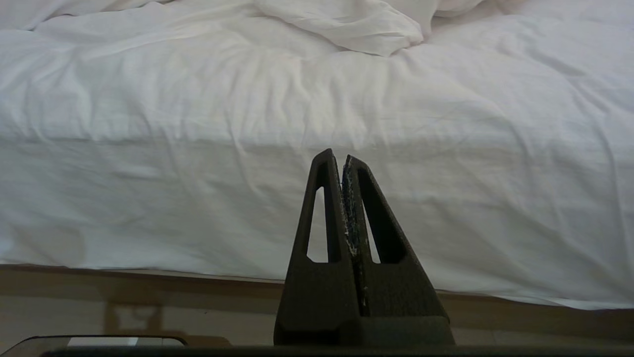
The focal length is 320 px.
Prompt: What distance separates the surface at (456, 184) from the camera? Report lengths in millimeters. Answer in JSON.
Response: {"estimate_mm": 324}

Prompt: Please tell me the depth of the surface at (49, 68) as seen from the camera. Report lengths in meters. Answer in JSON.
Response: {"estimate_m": 0.38}

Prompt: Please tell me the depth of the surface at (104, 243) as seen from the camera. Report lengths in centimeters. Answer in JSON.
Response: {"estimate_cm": 44}

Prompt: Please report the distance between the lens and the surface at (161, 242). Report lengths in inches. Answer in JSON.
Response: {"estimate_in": 17}

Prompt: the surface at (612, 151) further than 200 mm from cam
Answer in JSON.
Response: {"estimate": true}

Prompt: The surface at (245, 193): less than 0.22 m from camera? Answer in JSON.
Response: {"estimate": false}

